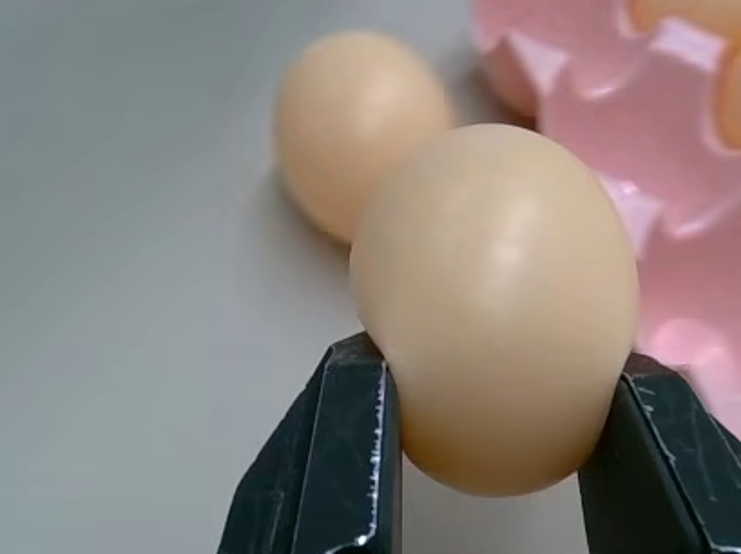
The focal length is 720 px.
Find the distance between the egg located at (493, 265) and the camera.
7.8 centimeters
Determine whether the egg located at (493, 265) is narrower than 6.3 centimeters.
Yes
